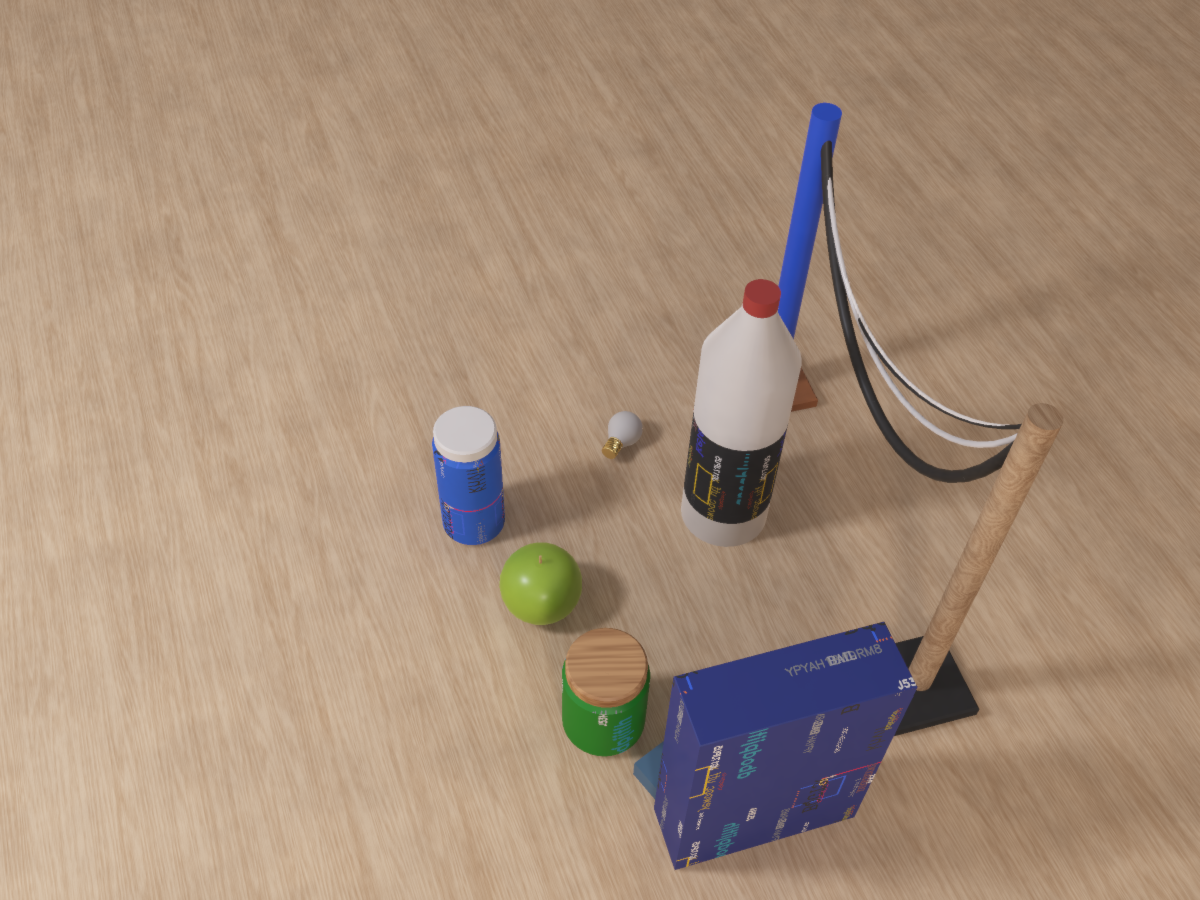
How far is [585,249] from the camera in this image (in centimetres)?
148.9

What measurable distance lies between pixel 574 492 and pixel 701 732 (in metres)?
0.459

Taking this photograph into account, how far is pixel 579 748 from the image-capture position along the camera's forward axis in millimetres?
1076

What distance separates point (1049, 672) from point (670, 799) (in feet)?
1.345

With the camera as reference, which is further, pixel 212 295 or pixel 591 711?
pixel 212 295

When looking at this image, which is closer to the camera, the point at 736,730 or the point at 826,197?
the point at 736,730

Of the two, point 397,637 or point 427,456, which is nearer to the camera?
point 397,637

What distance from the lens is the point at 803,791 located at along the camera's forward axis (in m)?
0.961

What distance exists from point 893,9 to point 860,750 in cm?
129.5

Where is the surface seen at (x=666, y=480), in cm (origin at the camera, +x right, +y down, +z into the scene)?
(6.9, 3.2, 127.2)

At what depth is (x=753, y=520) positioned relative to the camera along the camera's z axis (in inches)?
47.15

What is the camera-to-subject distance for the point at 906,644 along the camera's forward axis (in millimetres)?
1140

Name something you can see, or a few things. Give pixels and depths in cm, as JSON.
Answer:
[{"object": "bulb", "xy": [622, 433], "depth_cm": 127.2}, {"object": "jar", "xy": [605, 691], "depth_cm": 100.1}]

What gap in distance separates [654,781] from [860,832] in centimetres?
18.2

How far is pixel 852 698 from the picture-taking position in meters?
0.855

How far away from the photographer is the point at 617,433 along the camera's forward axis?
1272mm

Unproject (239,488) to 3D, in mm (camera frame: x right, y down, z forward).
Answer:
(-370, 40, 1252)

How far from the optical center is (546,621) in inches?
44.40
